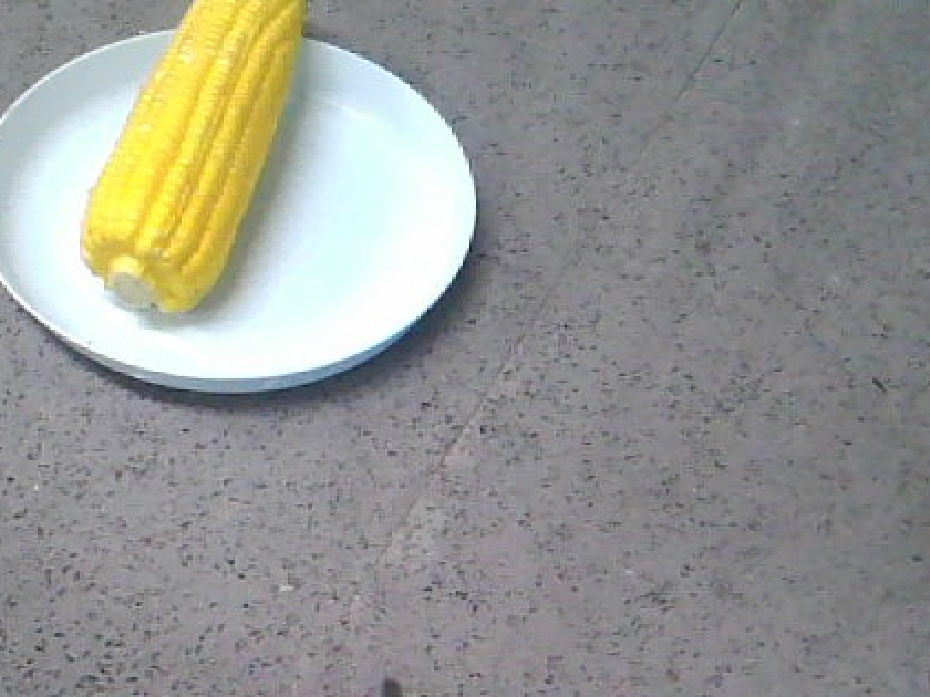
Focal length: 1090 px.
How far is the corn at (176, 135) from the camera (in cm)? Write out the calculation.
True size ≈ 4.9 cm
Endpoints: (129, 118), (261, 168)
Size in pixels = √((261 − 129)² + (168 − 118)²) = 141 px
Depth = focal length × true size / size in pixels = 1090 × 4.9 / 141 = 37.9 cm
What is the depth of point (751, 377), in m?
0.40
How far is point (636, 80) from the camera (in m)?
0.49
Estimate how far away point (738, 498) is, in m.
0.38
